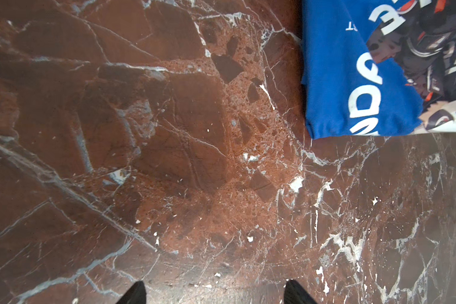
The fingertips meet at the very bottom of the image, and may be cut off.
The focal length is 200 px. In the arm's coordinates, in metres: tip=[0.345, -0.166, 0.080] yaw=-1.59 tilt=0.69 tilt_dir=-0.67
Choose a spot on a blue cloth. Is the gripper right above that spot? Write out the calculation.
Blue cloth: at (333, 46)
Going straight down, the gripper lands at: (173, 254)
Error right in the picture ≈ 0.153 m
Error up in the picture ≈ 0.181 m
Picture right, in the arm's axes = (cos(yaw), sin(yaw)) = (cos(-1.59), sin(-1.59)) = (-0.019, -1.000)
Picture up, in the arm's axes = (-sin(yaw), cos(yaw)) = (1.000, -0.019)
Move = error right * picture right + error up * picture up = 0.153 * (-0.019, -1.000) + 0.181 * (1.000, -0.019) = (0.178, -0.156) m
Target = tip + move = (0.345, -0.166) + (0.178, -0.156) = (0.523, -0.322) m
Distance to move = sqrt(0.178^2 + (-0.156)^2) = 0.237 m
Lined up (within 0.02 m)? 0.237 >= 0.02, so no
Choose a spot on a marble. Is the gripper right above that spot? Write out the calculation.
Marble: at (126, 158)
Going straight down, the gripper lands at: (173, 254)
Error right in the picture ≈ -0.035 m
Error up in the picture ≈ 0.067 m
Picture right, in the arm's axes = (cos(yaw), sin(yaw)) = (cos(-1.59), sin(-1.59)) = (-0.019, -1.000)
Picture up, in the arm's axes = (-sin(yaw), cos(yaw)) = (1.000, -0.019)
Move = error right * picture right + error up * picture up = -0.035 * (-0.019, -1.000) + 0.067 * (1.000, -0.019) = (0.068, 0.034) m
Target = tip + move = (0.345, -0.166) + (0.068, 0.034) = (0.413, -0.132) m
Distance to move = sqrt(0.068^2 + 0.034^2) = 0.076 m
Lined up (within 0.02 m)? 0.076 >= 0.02, so no
